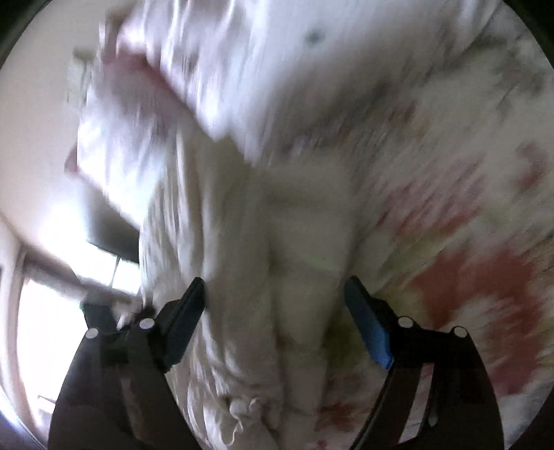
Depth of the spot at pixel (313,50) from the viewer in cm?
15.1

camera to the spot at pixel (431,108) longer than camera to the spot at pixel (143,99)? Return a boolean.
false

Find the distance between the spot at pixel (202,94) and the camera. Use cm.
22.2

